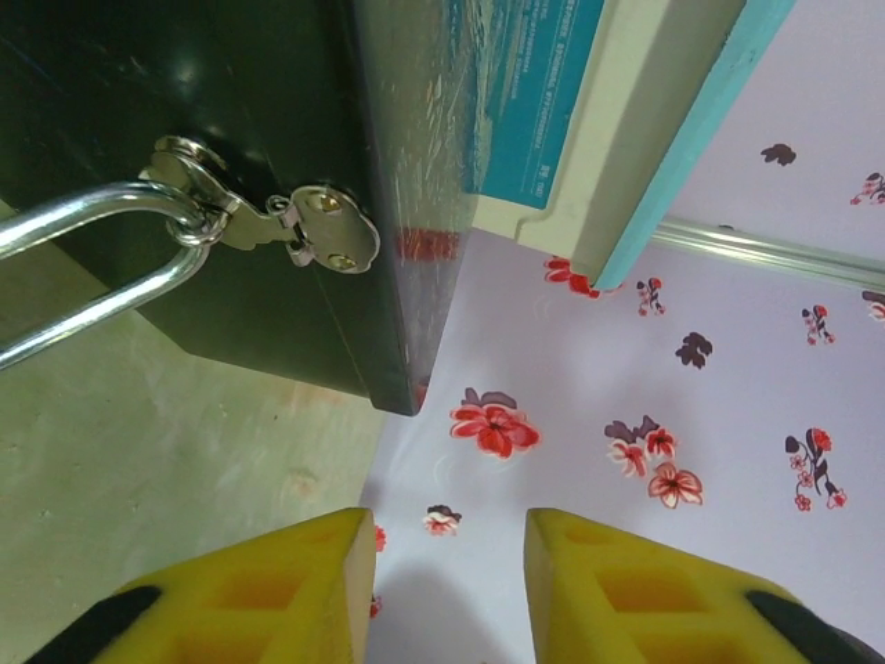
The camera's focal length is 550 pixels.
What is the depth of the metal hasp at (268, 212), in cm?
8.2
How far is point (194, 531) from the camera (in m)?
0.230
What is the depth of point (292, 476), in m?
0.347
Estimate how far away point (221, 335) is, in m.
0.162
